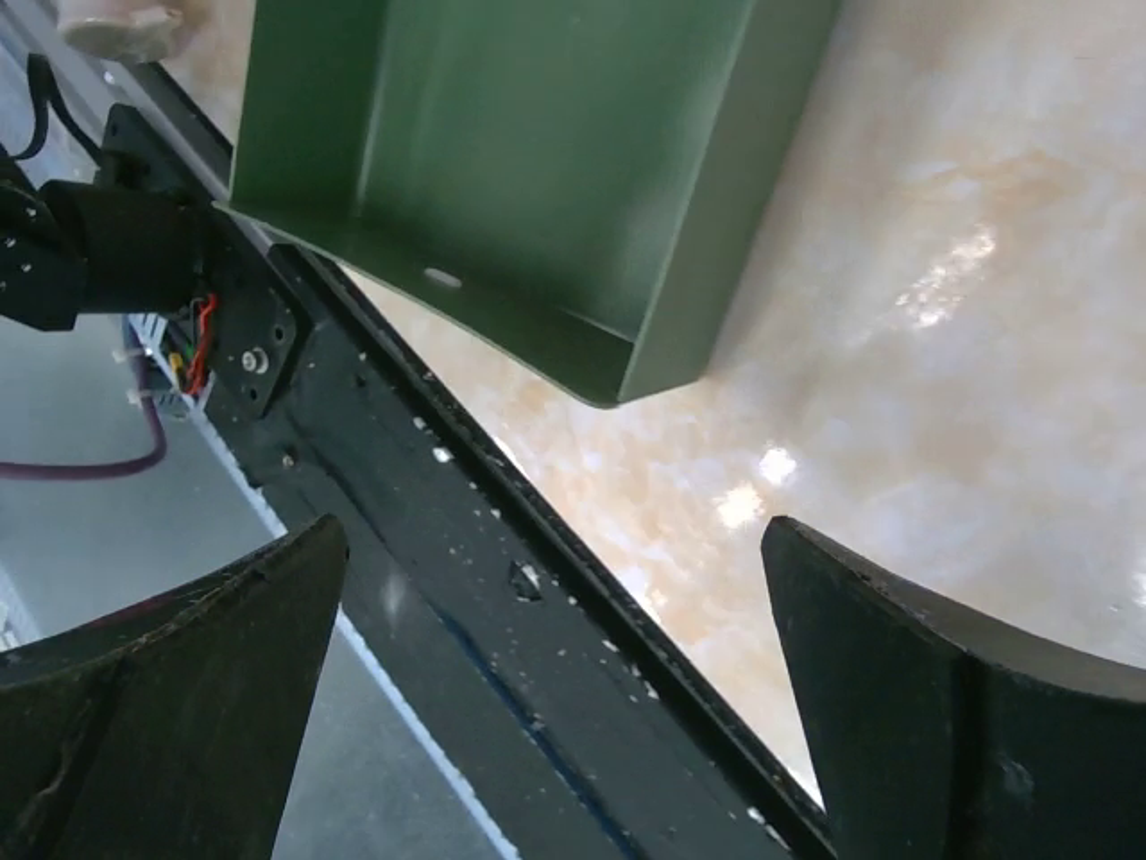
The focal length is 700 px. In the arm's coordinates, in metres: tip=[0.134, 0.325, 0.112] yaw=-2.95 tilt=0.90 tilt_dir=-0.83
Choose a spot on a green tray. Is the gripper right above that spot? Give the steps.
Green tray: at (550, 169)
Spot straight below the gripper: (729, 461)
Error right in the picture: about -0.070 m
Error up in the picture: about 0.101 m
Picture right, in the arm's axes = (cos(yaw), sin(yaw)) = (cos(-2.95), sin(-2.95)) = (-0.982, -0.190)
Picture up, in the arm's axes = (-sin(yaw), cos(yaw)) = (0.190, -0.982)
Move = error right * picture right + error up * picture up = -0.070 * (-0.982, -0.190) + 0.101 * (0.190, -0.982) = (0.088, -0.086) m
New position = tip + move = (0.134, 0.325) + (0.088, -0.086) = (0.222, 0.239) m
Length of the move = sqrt(0.088^2 + (-0.086)^2) = 0.123 m
Lined up (within 0.02 m)? 0.123 >= 0.02, so no
